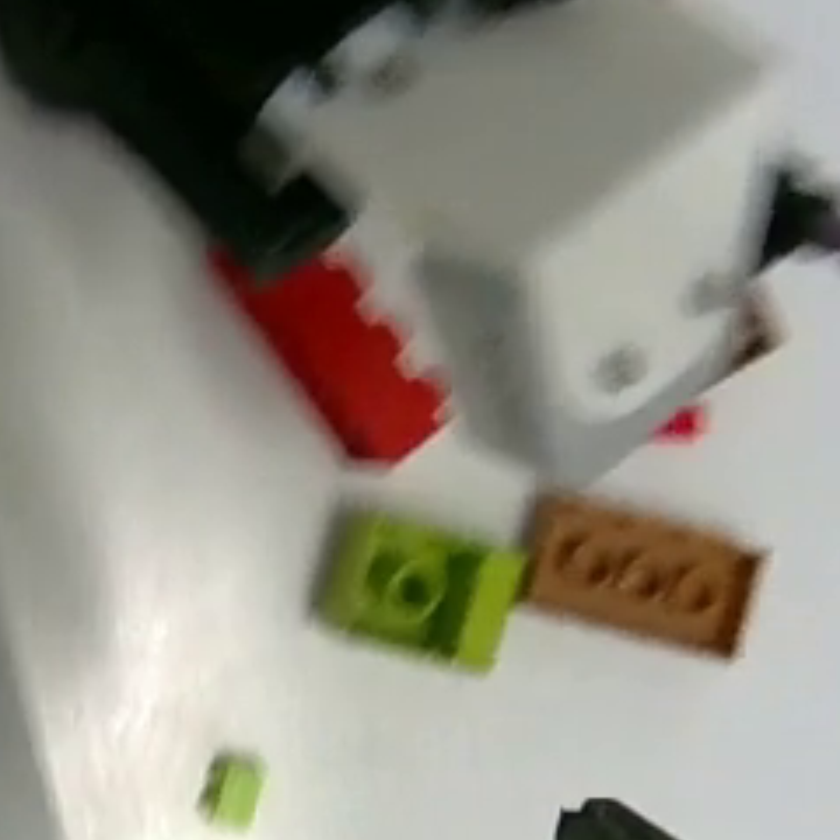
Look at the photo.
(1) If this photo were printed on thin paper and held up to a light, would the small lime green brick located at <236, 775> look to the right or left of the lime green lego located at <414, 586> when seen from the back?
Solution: right
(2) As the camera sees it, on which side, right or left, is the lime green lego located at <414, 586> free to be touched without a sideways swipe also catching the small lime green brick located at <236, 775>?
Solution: right
